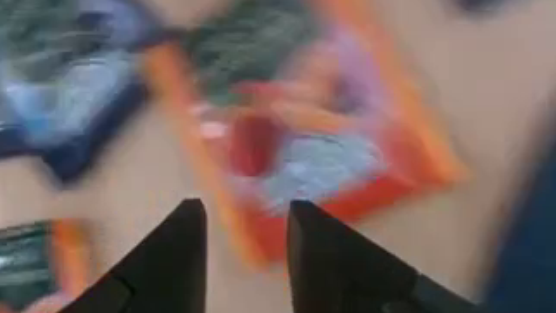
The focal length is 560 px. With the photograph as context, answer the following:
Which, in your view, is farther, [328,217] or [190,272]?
[328,217]

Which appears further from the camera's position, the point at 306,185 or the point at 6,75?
the point at 6,75

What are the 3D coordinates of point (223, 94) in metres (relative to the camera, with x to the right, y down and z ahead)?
(-0.017, -0.019, 0.169)

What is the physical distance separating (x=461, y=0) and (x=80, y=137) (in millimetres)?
121

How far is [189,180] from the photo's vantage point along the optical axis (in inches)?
6.88

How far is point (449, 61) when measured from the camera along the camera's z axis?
156 millimetres

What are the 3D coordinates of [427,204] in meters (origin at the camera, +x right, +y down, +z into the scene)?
(0.038, 0.013, 0.156)

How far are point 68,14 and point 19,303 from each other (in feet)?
0.333

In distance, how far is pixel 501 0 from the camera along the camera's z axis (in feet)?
0.502

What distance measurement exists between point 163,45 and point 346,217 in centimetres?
7.7

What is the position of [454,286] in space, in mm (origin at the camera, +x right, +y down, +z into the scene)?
(45, 33, 153)

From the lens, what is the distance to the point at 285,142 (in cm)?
16.2

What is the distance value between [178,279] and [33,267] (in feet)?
0.443

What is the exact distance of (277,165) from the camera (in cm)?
16.3

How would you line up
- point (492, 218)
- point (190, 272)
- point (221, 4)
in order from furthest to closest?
point (221, 4) > point (492, 218) > point (190, 272)

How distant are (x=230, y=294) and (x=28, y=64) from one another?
10.5 cm

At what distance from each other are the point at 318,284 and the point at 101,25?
12.9cm

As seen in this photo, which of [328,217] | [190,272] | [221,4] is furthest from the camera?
[221,4]

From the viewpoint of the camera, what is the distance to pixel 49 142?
0.601 ft

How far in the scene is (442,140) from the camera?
0.154 m

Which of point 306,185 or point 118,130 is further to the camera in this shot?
point 118,130

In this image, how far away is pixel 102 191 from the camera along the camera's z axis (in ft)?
0.600

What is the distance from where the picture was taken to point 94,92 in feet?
0.589
